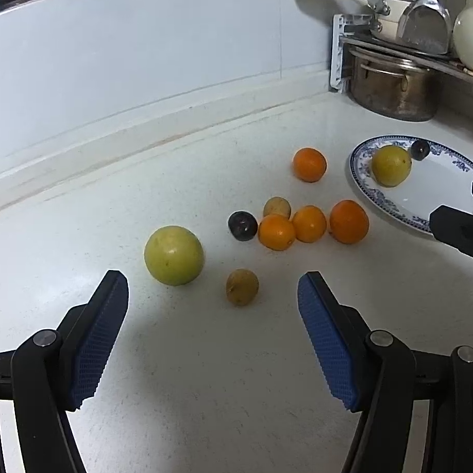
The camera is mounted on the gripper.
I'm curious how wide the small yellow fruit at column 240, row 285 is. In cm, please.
2.5cm
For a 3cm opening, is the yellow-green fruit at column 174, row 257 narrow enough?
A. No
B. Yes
A.
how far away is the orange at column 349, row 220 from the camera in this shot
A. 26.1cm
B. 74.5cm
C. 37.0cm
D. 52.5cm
A.
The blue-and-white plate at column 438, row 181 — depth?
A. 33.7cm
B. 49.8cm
A.
